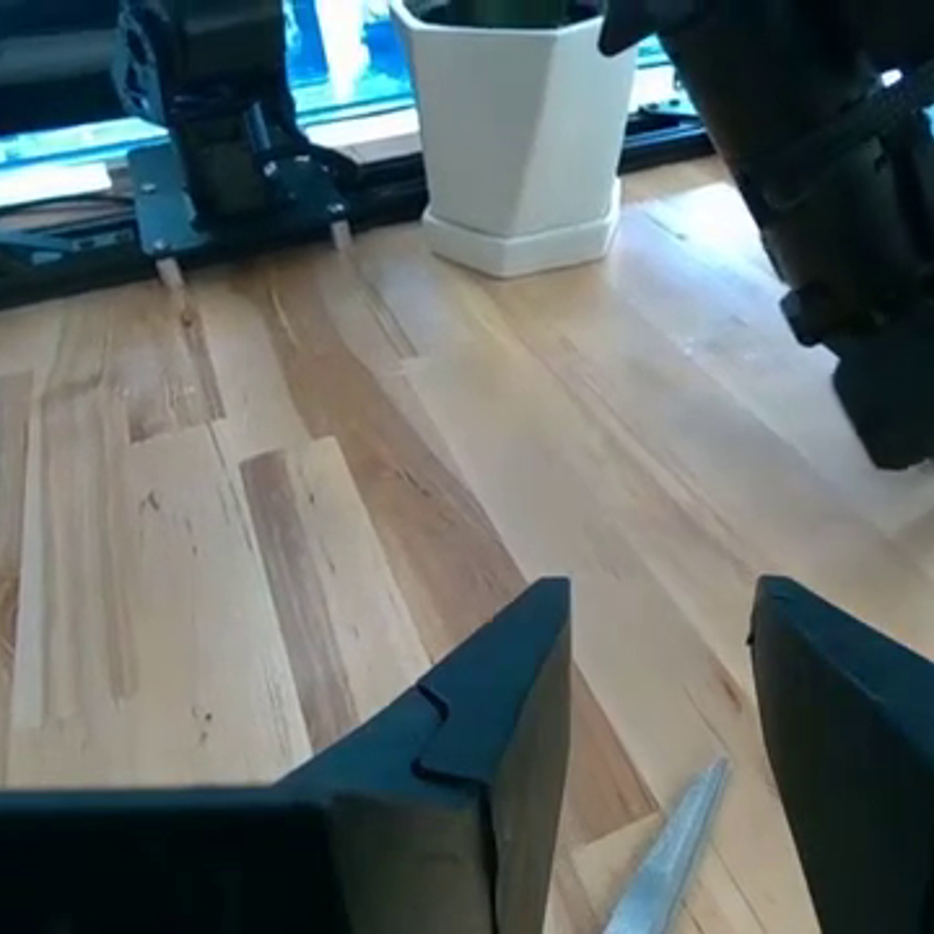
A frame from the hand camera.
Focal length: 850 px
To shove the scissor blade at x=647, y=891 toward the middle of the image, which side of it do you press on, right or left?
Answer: Right
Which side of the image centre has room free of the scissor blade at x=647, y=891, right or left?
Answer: Left
